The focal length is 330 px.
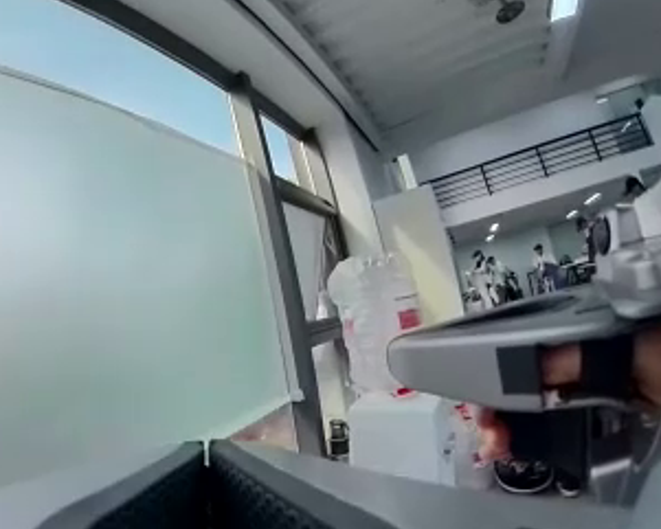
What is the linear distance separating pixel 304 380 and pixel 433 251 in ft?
4.205

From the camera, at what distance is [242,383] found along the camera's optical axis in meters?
1.230

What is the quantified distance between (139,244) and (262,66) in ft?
4.568

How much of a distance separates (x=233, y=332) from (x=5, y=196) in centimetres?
93.2

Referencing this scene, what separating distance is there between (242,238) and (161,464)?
1438mm

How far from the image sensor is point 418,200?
93.27 inches

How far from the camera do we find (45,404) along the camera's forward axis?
0.518 m

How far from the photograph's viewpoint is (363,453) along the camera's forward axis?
3.431 feet

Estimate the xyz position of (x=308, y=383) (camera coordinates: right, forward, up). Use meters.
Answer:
(-0.083, 1.548, -0.559)

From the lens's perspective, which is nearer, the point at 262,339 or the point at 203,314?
the point at 203,314

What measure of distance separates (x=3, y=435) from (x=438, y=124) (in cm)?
394.7

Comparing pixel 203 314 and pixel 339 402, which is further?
pixel 339 402

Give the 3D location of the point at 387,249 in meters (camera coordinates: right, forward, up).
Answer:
(0.398, 2.437, 0.107)

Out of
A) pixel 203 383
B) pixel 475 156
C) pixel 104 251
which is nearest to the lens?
pixel 104 251

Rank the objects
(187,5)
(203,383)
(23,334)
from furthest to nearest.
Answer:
(187,5) > (203,383) > (23,334)

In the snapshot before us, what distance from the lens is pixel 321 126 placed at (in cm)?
259.8

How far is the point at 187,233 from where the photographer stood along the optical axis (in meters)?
1.128

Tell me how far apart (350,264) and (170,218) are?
0.638m

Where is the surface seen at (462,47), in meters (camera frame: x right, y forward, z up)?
(1.164, 2.555, 1.702)

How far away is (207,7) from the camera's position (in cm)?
123.3

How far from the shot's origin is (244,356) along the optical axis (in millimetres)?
1277

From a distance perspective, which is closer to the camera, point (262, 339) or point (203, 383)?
point (203, 383)

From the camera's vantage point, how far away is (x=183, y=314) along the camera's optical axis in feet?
3.327
